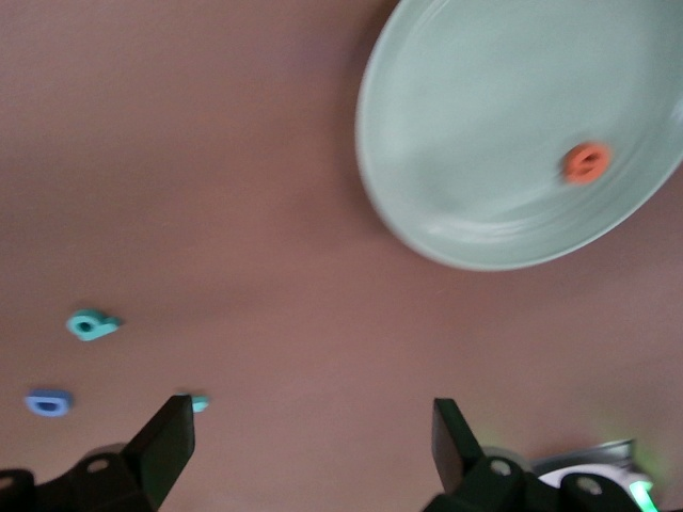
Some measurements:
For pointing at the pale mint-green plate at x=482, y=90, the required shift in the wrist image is up.
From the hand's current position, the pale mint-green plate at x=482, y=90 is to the right.
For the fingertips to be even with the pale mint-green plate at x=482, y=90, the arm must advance 0.091 m.
